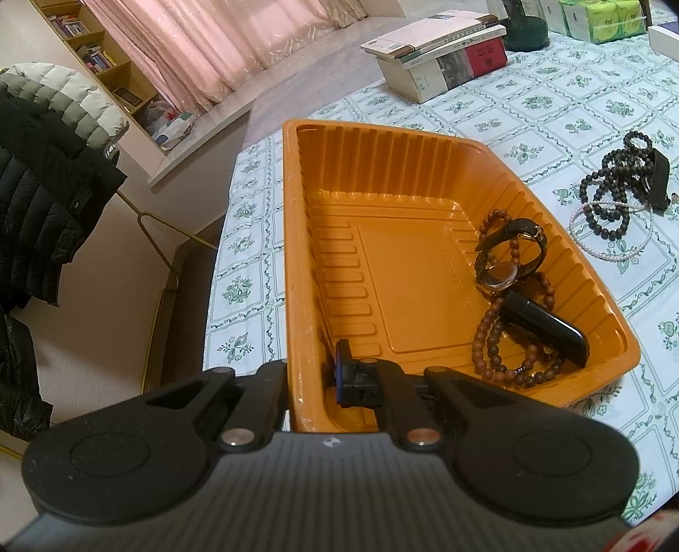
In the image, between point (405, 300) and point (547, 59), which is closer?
point (405, 300)

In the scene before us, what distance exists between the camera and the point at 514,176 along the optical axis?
0.801 feet

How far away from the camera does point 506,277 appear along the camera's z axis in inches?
8.49

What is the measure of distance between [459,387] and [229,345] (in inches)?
12.18

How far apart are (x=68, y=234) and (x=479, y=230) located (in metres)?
0.79

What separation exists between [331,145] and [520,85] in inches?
14.70

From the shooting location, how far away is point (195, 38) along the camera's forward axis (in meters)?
1.45

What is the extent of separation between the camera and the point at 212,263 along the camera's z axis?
152.4 centimetres

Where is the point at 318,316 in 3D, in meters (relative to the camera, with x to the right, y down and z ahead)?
(-0.005, 0.020, 0.131)

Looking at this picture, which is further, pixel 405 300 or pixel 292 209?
pixel 405 300

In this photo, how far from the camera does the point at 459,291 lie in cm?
22.7

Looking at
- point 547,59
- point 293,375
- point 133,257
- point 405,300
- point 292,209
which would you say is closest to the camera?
point 293,375

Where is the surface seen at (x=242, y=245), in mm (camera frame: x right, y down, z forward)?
(-129, -33, 448)

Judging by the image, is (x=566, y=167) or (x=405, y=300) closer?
(x=405, y=300)

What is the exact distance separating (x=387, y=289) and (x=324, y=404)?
0.419ft

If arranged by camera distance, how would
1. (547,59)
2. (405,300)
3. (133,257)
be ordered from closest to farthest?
1. (405,300)
2. (547,59)
3. (133,257)

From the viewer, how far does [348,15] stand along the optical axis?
148.4 centimetres

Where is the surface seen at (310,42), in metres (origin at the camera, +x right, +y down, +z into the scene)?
(-0.132, -1.436, 1.640)

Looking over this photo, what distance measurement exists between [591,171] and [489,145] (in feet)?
0.45

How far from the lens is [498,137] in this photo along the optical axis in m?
0.34

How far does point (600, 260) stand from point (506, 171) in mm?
118

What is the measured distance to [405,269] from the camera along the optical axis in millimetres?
236

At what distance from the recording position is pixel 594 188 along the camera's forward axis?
0.23 metres
